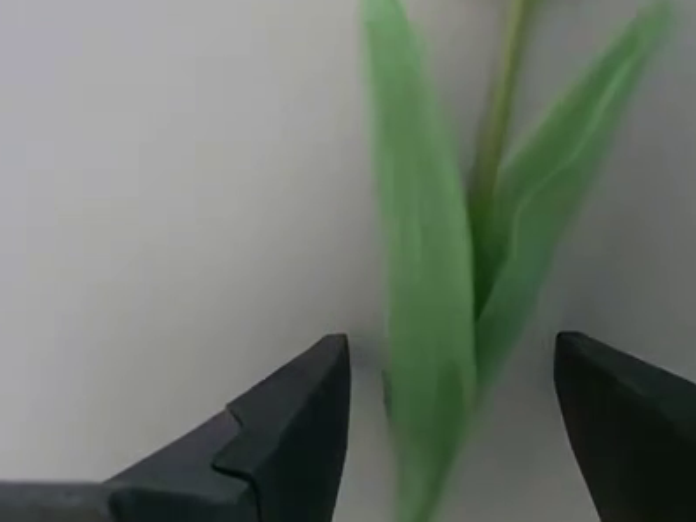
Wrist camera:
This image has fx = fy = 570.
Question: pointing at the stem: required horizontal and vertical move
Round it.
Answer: The sideways and vertical offset from the gripper's axis to the stem is 1 centimeter right and 5 centimeters up.

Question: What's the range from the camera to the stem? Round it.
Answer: The camera depth at the stem is 11 centimeters.

